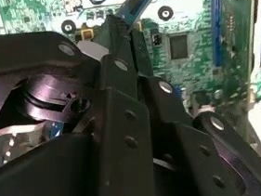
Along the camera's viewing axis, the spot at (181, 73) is 30.8 cm out.
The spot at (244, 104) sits 24.5 cm from the camera.
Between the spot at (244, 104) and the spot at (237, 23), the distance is 5.2 cm.
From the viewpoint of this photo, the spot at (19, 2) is 26.5 cm away.
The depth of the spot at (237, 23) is 23.2 cm.
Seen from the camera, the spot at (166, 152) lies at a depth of 10.4 cm.
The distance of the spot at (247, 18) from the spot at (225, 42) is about 5.1 cm.
